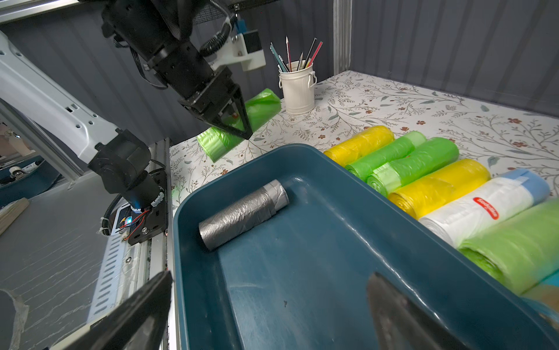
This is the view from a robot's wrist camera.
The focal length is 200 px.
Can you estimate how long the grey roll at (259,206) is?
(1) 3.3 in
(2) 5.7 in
2
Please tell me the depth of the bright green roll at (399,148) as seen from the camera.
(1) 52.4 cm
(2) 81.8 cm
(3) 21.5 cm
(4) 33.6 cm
4
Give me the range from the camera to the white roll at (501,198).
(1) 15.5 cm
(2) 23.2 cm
2
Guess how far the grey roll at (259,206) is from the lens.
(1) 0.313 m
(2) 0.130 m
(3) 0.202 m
1
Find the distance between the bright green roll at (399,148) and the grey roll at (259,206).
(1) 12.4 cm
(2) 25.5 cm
2
